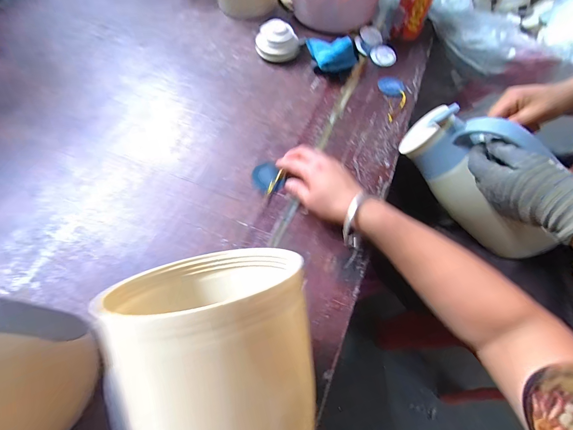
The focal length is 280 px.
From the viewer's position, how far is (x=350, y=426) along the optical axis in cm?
87.5

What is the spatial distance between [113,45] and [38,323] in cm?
61.6

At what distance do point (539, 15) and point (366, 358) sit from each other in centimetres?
108.6

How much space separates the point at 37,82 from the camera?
543mm

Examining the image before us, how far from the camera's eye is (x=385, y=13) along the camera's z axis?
2.328 feet

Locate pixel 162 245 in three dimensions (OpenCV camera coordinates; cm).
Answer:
(-17.2, 4.2, 38.8)

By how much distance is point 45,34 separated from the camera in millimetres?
606

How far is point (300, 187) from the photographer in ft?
1.258

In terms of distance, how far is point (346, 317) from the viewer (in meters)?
0.345

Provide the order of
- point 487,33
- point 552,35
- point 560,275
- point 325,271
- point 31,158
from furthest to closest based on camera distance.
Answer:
point 552,35
point 487,33
point 31,158
point 560,275
point 325,271

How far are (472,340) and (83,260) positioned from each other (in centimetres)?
50.2

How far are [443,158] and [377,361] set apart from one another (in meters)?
0.795

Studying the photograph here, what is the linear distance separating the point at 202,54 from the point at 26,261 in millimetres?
494

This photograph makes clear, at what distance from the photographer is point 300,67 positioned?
0.579 metres

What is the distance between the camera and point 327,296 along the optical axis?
0.359 m

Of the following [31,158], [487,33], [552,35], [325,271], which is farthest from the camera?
[552,35]

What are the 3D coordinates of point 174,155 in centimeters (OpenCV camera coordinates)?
(-18.6, -9.8, 46.4)

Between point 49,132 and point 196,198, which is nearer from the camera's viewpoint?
point 196,198

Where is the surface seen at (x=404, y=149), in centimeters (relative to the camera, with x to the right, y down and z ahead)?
(19.2, -10.7, 45.4)

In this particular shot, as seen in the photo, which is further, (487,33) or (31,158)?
(487,33)

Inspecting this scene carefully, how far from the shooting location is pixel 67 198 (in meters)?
0.422

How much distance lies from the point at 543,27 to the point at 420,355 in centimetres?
103.0

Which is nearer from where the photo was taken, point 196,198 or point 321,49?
point 196,198
